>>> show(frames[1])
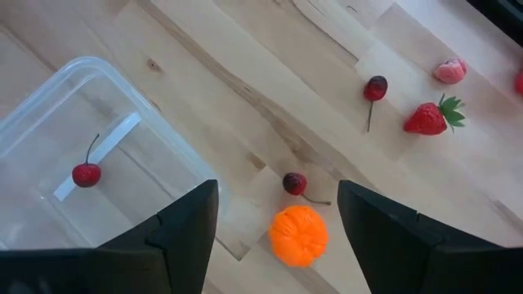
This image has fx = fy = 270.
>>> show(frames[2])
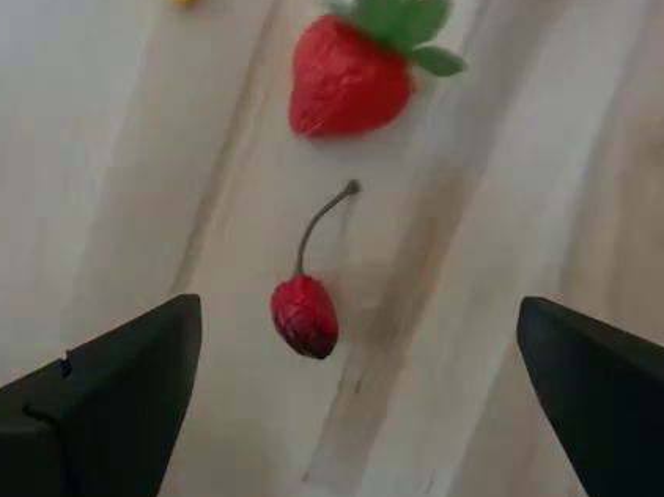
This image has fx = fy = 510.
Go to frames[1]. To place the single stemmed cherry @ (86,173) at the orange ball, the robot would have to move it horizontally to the right in the image.
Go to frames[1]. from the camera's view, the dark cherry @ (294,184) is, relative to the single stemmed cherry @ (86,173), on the right.
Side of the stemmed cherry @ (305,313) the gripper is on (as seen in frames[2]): right
